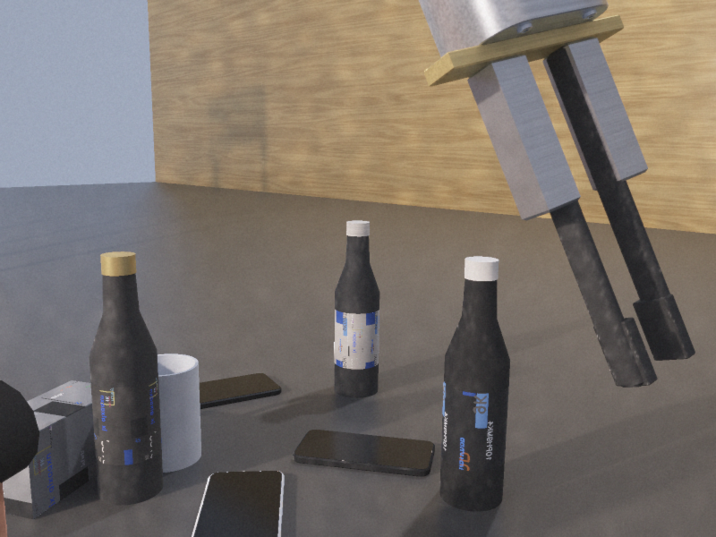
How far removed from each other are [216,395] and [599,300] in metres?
0.703

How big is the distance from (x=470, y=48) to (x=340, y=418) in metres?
0.653

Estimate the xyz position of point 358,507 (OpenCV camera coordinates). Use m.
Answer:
(0.000, 0.222, 0.620)

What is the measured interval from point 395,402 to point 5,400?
57.2 centimetres

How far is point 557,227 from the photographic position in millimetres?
240

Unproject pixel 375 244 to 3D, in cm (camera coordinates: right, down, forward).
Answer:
(5.8, -7.9, 220.8)

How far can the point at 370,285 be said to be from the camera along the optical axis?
86.7cm

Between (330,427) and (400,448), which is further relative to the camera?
(330,427)

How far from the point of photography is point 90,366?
60.5 cm

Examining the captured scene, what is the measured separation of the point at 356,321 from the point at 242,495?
0.300 m

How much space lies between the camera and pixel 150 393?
616mm

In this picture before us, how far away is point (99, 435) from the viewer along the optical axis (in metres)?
0.611

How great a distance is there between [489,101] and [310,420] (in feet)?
2.091

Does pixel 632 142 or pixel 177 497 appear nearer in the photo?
pixel 632 142

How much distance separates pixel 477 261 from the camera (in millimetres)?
588

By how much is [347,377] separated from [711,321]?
0.810 meters

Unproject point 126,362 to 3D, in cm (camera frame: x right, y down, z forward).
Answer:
(-20.7, 8.4, 59.5)

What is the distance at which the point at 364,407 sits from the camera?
85.2 cm

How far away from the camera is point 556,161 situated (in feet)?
0.759

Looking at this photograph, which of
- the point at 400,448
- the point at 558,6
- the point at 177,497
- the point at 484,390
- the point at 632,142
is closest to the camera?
the point at 558,6

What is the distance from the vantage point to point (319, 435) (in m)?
0.751

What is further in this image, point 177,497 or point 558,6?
point 177,497

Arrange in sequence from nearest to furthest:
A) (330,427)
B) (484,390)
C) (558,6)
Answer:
(558,6) → (484,390) → (330,427)
